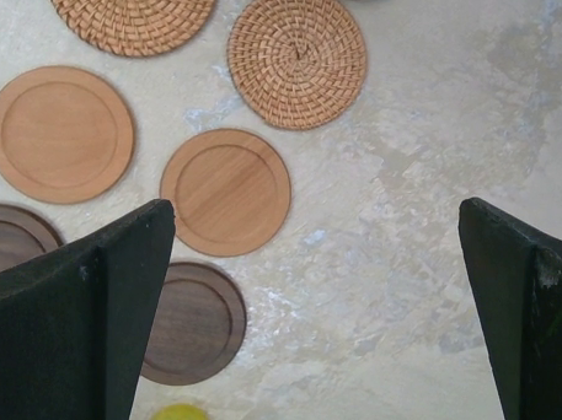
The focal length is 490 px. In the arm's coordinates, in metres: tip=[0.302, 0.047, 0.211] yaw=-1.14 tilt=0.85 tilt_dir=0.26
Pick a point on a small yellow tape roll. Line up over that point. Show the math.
Small yellow tape roll: pixel (183, 419)
Where the gripper would land: (263, 163)
Offset right in the picture ~ -0.058 m
Offset up in the picture ~ -0.179 m
Picture right, in the arm's axes = (cos(yaw), sin(yaw)) = (cos(-1.14), sin(-1.14)) = (0.418, -0.909)
Picture up, in the arm's axes = (-sin(yaw), cos(yaw)) = (0.909, 0.418)
Move = offset right * picture right + offset up * picture up = -0.058 * (0.418, -0.909) + (-0.179) * (0.909, 0.418) = (-0.187, -0.022) m
New position = tip + move = (0.302, 0.047) + (-0.187, -0.022) = (0.115, 0.025) m
Length of the move = sqrt((-0.187)**2 + (-0.022)**2) = 0.188 m
Lined up to begin with (within 0.02 m)? 0.188 >= 0.02, so no
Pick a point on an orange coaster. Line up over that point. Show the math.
Orange coaster: pixel (58, 124)
Where the gripper would land: (263, 163)
Offset right in the picture ~ -0.134 m
Offset up in the picture ~ 0.027 m
Picture right, in the arm's axes = (cos(yaw), sin(yaw)) = (cos(-1.14), sin(-1.14)) = (0.418, -0.909)
Picture up, in the arm's axes = (-sin(yaw), cos(yaw)) = (0.909, 0.418)
Move = offset right * picture right + offset up * picture up = -0.134 * (0.418, -0.909) + 0.027 * (0.909, 0.418) = (-0.031, 0.133) m
New position = tip + move = (0.302, 0.047) + (-0.031, 0.133) = (0.271, 0.180) m
Length of the move = sqrt((-0.031)**2 + 0.133**2) = 0.137 m
Lined up to begin with (within 0.02 m)? 0.137 >= 0.02, so no
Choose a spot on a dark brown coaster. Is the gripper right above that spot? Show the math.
Dark brown coaster: pixel (197, 334)
Where the gripper would land: (263, 163)
Offset right in the picture ~ -0.047 m
Offset up in the picture ~ -0.122 m
Picture right, in the arm's axes = (cos(yaw), sin(yaw)) = (cos(-1.14), sin(-1.14)) = (0.418, -0.909)
Picture up, in the arm's axes = (-sin(yaw), cos(yaw)) = (0.909, 0.418)
Move = offset right * picture right + offset up * picture up = -0.047 * (0.418, -0.909) + (-0.122) * (0.909, 0.418) = (-0.131, -0.008) m
New position = tip + move = (0.302, 0.047) + (-0.131, -0.008) = (0.171, 0.039) m
Length of the move = sqrt((-0.131)**2 + (-0.008)**2) = 0.131 m
Lined up (within 0.02 m)? 0.131 >= 0.02, so no
